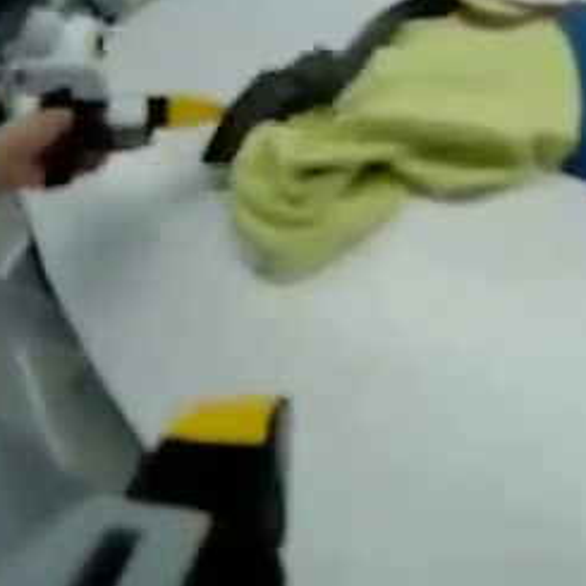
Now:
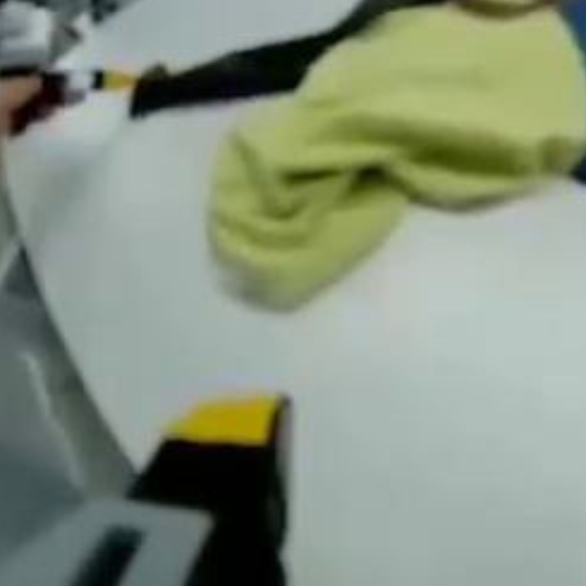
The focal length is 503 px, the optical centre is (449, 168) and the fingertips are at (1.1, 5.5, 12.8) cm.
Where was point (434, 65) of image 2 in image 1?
[438, 72]
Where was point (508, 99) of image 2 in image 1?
[504, 101]
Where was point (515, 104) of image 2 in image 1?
[511, 105]
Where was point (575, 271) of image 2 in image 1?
[563, 254]
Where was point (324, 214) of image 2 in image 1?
[330, 202]
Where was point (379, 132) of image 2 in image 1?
[385, 131]
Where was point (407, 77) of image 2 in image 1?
[414, 82]
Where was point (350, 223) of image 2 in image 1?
[353, 210]
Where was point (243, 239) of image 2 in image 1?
[255, 223]
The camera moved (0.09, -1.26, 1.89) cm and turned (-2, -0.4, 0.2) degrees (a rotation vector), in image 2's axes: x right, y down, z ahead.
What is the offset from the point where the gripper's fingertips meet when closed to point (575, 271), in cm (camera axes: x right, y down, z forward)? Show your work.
Match in image 1: (563, 254)
Lens distortion: small
Corrected for the turn = (563, 254) rotated by (2, 0.4, -0.2) degrees = (566, 236)
Disparity in y = 236 - 271 = -35 px
Pixels from centre = 236 - 168 = 68 px
Depth = (focal length · move down - pixels from centre · move ahead) / disparity = (503 · (-1.26) - 68 · 1.89) / (-35) = (-633.78 - 128.52) / (-35) = -762.3 / (-35) = 21.8 cm
Right of the camera ≈ 5.7 cm
Down from the camera ≈ 4.6 cm
Offset = (right, down, depth) - fingertips = (5.7, 4.6, 21.8) - (1.1, 5.5, 12.8) = (4.6, -0.9, 9.0) cm
Is that point where the fingertips would close? no
